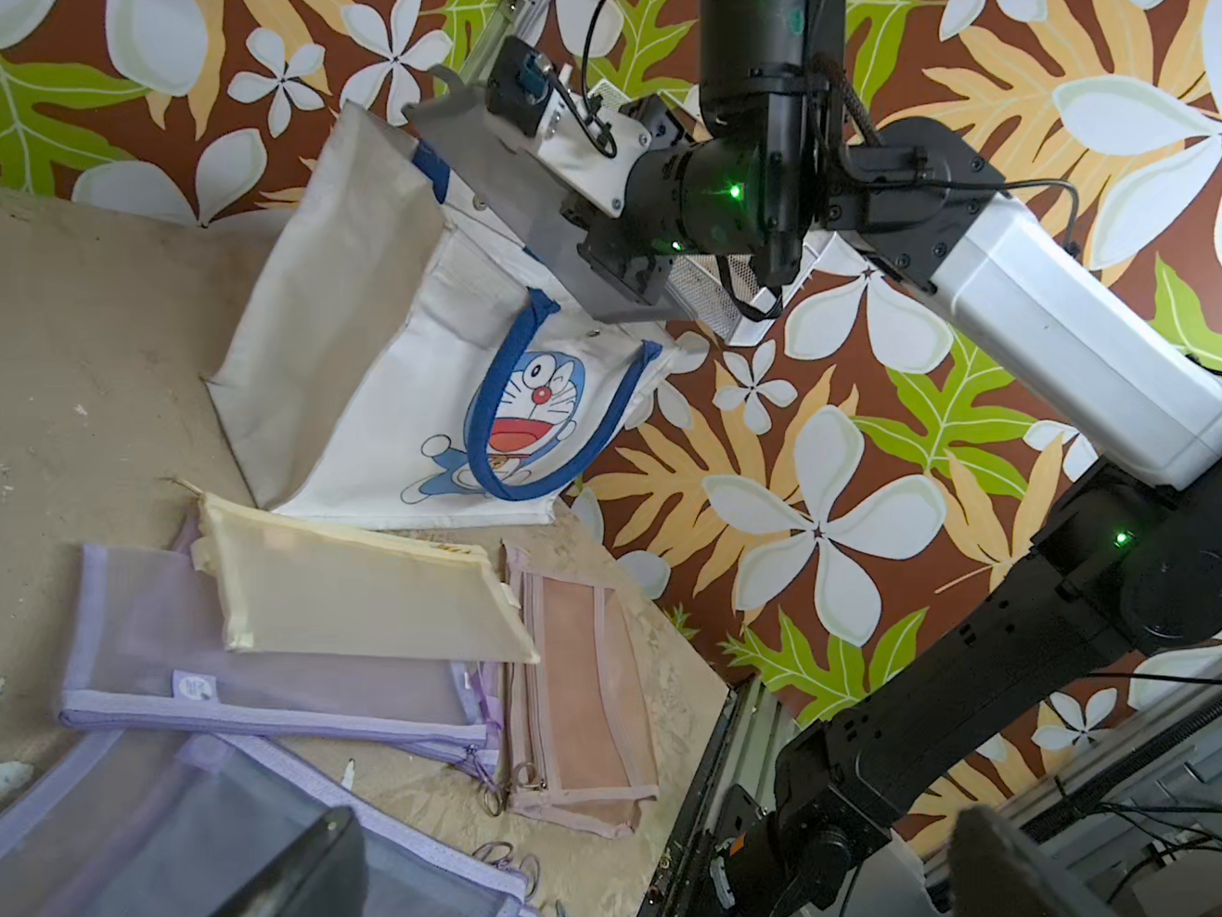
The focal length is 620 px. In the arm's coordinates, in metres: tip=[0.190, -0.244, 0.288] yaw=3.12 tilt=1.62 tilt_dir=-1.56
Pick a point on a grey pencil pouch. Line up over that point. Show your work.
Grey pencil pouch: pixel (313, 880)
Spot straight below the gripper: below the image
Gap right in the image ≈ -0.041 m
Gap up in the image ≈ -0.013 m (measured in the arm's xy plane; from this camera angle, the point appears above the landing spot)
Image right, in the arm's axes = (cos(yaw), sin(yaw)) = (cos(3.12), sin(3.12)) = (-1.000, 0.022)
Image up, in the arm's axes = (-sin(yaw), cos(yaw)) = (-0.022, -1.000)
Move = gap right * image right + gap up * image up = -0.041 * (-1.000, 0.022) + (-0.013) * (-0.022, -1.000) = (0.041, 0.012) m
New position = tip + move = (0.190, -0.244) + (0.041, 0.012) = (0.231, -0.232) m
Length of the move = sqrt(0.041^2 + 0.012^2) = 0.043 m
Already lined up (within 0.02 m)? 0.043 >= 0.02, so no
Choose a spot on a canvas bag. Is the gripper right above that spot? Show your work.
Canvas bag: pixel (371, 376)
Spot straight below the gripper: below the image
Gap right in the image ≈ -0.135 m
Gap up in the image ≈ 0.332 m
Image right, in the arm's axes = (cos(yaw), sin(yaw)) = (cos(3.12), sin(3.12)) = (-1.000, 0.022)
Image up, in the arm's axes = (-sin(yaw), cos(yaw)) = (-0.022, -1.000)
Move = gap right * image right + gap up * image up = -0.135 * (-1.000, 0.022) + 0.332 * (-0.022, -1.000) = (0.128, -0.335) m
New position = tip + move = (0.190, -0.244) + (0.128, -0.335) = (0.318, -0.579) m
Length of the move = sqrt(0.128^2 + (-0.335)^2) = 0.359 m
Lined up (within 0.02 m)? 0.359 >= 0.02, so no
